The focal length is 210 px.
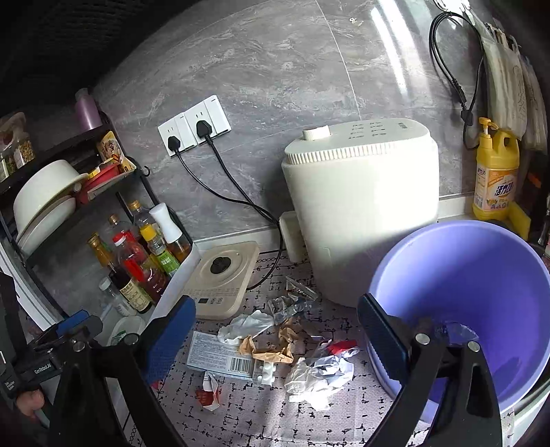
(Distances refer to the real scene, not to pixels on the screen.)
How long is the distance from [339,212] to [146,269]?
457 millimetres

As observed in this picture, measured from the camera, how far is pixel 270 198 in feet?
1.578

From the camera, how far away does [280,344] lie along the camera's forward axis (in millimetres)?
292

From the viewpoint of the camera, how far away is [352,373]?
0.216 metres

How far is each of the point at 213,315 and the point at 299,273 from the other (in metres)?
0.194

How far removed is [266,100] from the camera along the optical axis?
351 millimetres

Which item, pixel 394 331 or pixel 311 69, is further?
pixel 311 69

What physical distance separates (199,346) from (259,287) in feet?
0.616

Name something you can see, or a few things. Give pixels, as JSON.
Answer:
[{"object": "patterned desk", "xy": [275, 420]}]

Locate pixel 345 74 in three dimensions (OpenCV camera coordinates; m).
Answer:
(0.131, -0.299, 0.292)

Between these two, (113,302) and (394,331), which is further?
(113,302)

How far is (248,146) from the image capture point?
0.415 metres

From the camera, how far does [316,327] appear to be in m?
0.314

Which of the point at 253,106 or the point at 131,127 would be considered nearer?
the point at 253,106

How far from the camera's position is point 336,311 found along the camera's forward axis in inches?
12.91

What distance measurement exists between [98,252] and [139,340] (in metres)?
0.496

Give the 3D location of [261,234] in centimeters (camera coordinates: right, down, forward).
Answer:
(-3.5, -0.3, 53.0)

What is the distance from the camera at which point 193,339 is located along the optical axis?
0.285 m
